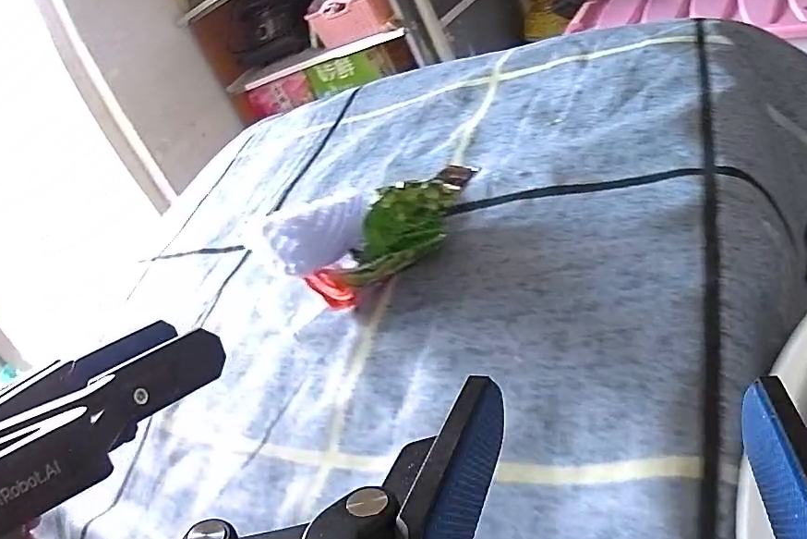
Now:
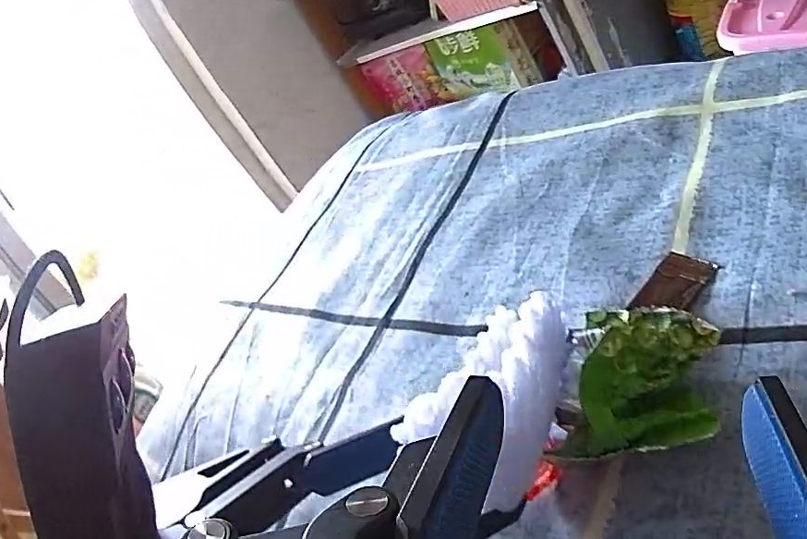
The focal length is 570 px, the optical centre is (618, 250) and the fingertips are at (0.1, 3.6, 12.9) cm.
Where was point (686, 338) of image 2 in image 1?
[435, 193]
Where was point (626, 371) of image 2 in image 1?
[397, 217]
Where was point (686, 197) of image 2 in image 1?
[466, 133]
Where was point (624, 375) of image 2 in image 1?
[396, 221]
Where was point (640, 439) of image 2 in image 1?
[399, 256]
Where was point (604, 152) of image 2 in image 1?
[418, 115]
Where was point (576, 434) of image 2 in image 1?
[361, 257]
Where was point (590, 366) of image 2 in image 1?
[372, 215]
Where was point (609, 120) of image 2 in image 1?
[426, 95]
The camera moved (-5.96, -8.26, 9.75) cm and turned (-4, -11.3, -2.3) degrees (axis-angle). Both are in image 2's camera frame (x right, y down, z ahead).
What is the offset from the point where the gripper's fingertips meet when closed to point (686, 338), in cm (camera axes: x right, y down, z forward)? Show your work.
Same point in image 1: (435, 193)
Lens distortion: small
With the camera's turn undone = (435, 193) rotated by (4, 11.3, 2.3) degrees = (555, 151)
Disparity in y = 151 − 338 = -187 px
Pixels from centre = 151 − 250 = -99 px
Depth = (focal length × move down − pixels from centre × move ahead) ÷ disparity = (570 × (-8.26) − (-99) × 9.75) ÷ (-187) = (-4708.2 − (-965.25)) ÷ (-187) = -3742.95 ÷ (-187) = 20.0 cm
Right of the camera = (x − centre x) × depth ÷ focal length = (686 − 618) × 20.0 ÷ 570 = 2.4 cm
Down from the camera = (y − centre y) × depth ÷ focal length = (338 − 250) × 20.0 ÷ 570 = 3.1 cm
From the fingertips = (right, down, depth) − fingertips = (2.4, 3.1, 20.0) − (0.1, 3.6, 12.9) = (2.3, -0.5, 7.1) cm
Between the fingers? no
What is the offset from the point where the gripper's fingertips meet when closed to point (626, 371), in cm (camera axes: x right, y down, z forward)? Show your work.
Same point in image 1: (397, 217)
Lens distortion: small
With the camera's turn undone = (397, 217) rotated by (4, 11.3, 2.3) degrees = (520, 173)
Disparity in y = 173 − 371 = -198 px
Pixels from centre = 173 − 250 = -77 px
Depth = (focal length × move down − pixels from centre × move ahead) ÷ disparity = (570 × (-8.26) − (-77) × 9.75) ÷ (-198) = (-4708.2 − (-750.75)) ÷ (-198) = -3957.45 ÷ (-198) = 20.0 cm
Right of the camera = (x − centre x) × depth ÷ focal length = (626 − 618) × 20.0 ÷ 570 = 0.3 cm
Down from the camera = (y − centre y) × depth ÷ focal length = (371 − 250) × 20.0 ÷ 570 = 4.2 cm
From the fingertips = (right, down, depth) − fingertips = (0.3, 4.2, 20.0) − (0.1, 3.6, 12.9) = (0.2, 0.6, 7.1) cm
Between the fingers? no
